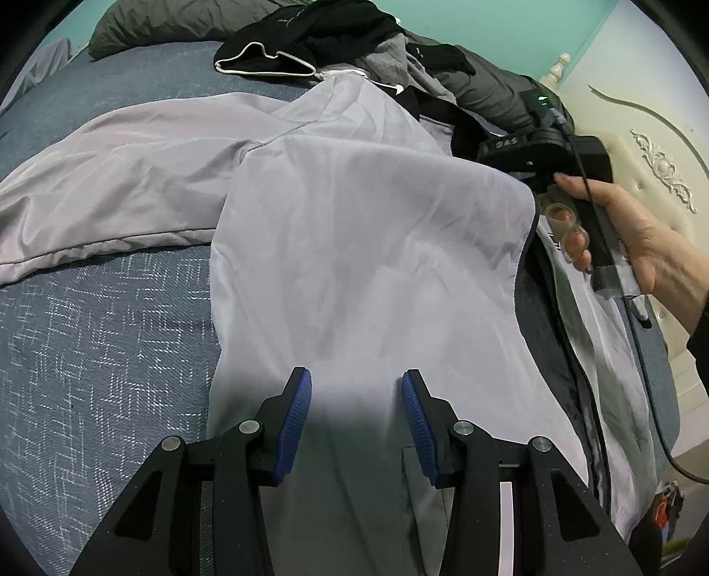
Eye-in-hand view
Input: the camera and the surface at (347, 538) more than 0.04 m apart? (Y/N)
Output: Y
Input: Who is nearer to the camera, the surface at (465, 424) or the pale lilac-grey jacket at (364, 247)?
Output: The surface at (465, 424)
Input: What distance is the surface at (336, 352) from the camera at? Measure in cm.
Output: Approx. 12.2 cm
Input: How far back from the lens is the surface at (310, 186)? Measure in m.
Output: Approx. 0.131 m
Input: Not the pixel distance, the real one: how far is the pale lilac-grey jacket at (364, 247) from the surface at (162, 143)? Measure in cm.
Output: Approx. 15.0 cm
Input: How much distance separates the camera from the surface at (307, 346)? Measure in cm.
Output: Approx. 11.8 cm
